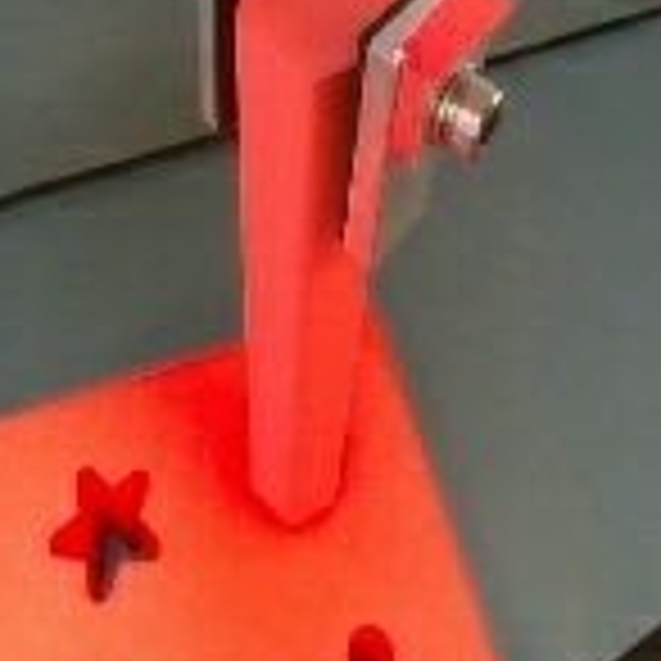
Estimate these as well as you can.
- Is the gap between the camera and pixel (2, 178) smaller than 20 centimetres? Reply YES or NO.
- NO
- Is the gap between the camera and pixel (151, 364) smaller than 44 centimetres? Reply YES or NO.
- YES
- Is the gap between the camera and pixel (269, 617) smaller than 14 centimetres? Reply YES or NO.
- NO
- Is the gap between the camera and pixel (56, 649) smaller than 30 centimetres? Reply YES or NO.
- YES
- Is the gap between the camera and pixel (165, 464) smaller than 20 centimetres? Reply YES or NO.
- NO
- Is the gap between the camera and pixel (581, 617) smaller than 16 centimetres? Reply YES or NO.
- NO
